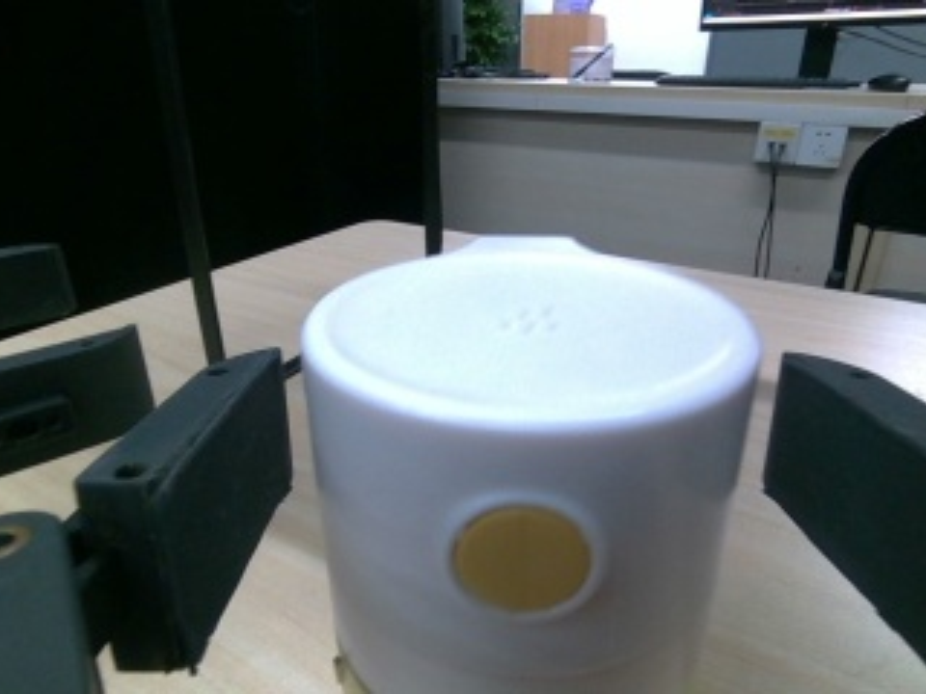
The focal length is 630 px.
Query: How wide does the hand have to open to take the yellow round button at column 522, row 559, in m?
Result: about 0.015 m
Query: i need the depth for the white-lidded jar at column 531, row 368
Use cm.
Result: about 7.2 cm
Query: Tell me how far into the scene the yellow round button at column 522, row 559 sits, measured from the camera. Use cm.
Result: about 6.9 cm
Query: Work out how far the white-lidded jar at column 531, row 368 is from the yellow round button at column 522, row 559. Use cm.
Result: about 2.1 cm
